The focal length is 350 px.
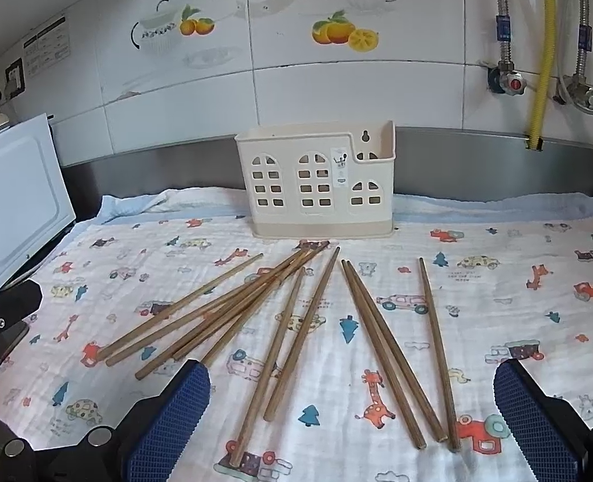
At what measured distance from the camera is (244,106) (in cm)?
55.4

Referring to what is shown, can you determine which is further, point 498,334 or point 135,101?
point 135,101

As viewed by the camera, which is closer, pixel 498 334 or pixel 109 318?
pixel 498 334

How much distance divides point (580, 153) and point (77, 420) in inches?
30.02

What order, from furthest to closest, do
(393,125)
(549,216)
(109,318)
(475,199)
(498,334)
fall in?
1. (475,199)
2. (549,216)
3. (393,125)
4. (109,318)
5. (498,334)

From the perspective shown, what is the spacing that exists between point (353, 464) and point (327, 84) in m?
0.501

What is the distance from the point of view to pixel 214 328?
13.17 inches

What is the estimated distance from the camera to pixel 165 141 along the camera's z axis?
2.015ft

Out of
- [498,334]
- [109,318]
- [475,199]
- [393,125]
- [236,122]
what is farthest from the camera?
[236,122]

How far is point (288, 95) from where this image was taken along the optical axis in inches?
20.87

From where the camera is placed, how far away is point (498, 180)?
49.2 cm

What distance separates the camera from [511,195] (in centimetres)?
49.8

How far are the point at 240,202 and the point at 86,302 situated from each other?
0.294 meters

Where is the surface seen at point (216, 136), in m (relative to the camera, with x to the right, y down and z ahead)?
(-0.144, -0.182, 0.588)

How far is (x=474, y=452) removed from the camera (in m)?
0.185

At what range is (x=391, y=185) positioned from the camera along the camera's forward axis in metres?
0.416

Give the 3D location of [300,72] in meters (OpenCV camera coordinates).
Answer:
(-0.002, -0.265, 0.507)

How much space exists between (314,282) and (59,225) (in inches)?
22.41

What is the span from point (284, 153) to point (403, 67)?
241 mm

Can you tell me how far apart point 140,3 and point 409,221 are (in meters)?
0.604

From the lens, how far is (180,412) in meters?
0.088

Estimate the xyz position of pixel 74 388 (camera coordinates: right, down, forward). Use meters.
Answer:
(-0.232, 0.140, 0.281)
